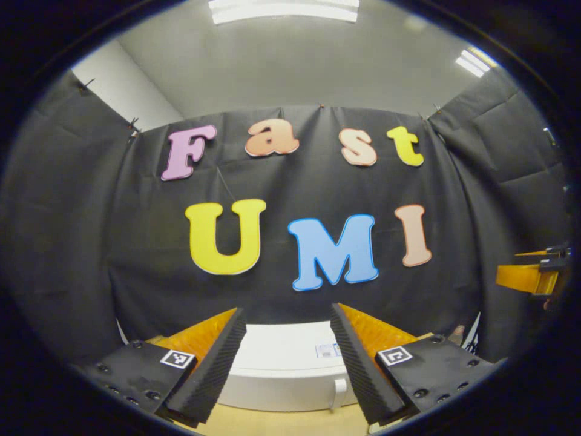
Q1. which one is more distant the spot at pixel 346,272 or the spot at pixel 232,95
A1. The spot at pixel 232,95

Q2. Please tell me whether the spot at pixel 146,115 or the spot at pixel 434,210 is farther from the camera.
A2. The spot at pixel 146,115

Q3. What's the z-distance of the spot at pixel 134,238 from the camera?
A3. 66.1 cm

